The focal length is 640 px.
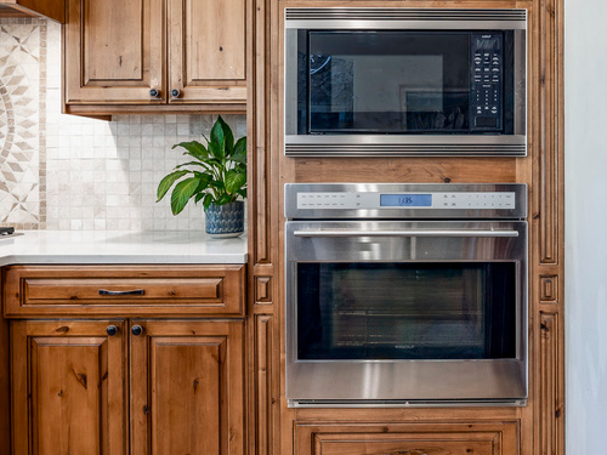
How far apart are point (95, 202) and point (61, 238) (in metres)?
0.21

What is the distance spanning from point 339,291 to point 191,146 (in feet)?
2.55

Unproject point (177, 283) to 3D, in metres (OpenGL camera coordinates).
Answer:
(-0.37, -0.16, -2.06)

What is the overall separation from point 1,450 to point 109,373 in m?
0.38

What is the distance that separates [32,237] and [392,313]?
141 centimetres

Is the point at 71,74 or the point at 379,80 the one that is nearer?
the point at 379,80

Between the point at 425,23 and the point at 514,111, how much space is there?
38cm

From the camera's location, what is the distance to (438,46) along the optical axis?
187 centimetres

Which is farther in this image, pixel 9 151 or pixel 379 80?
pixel 9 151

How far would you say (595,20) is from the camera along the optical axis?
1510mm

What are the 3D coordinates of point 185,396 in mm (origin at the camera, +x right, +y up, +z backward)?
(-346, -509, -2097)

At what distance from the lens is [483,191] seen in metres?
1.89

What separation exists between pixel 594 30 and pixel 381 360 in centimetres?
115

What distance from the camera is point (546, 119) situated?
1.85 metres

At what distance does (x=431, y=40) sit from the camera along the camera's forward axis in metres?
1.87

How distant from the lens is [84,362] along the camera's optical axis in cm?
213

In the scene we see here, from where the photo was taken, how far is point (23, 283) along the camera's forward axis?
6.95 ft

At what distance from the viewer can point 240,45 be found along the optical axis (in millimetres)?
2196

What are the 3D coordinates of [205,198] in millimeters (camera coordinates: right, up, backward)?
(-336, 111, -2365)

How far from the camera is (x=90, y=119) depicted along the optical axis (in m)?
2.65

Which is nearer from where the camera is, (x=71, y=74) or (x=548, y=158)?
(x=548, y=158)
